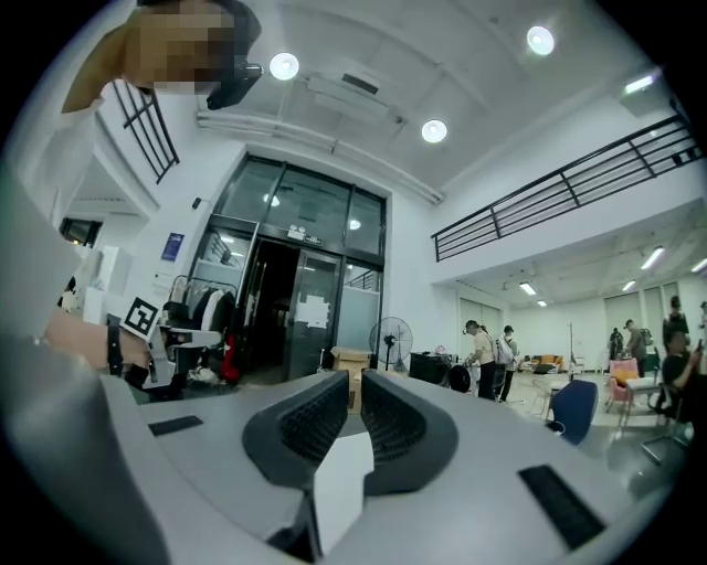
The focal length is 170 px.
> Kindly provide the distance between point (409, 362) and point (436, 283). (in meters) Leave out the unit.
1.902
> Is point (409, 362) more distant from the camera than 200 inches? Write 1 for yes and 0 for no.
0
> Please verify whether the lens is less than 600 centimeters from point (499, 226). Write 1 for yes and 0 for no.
1
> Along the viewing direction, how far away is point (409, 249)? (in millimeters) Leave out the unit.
3541
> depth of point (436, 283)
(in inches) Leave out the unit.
142.5
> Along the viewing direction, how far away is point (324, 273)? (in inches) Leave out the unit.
117.4
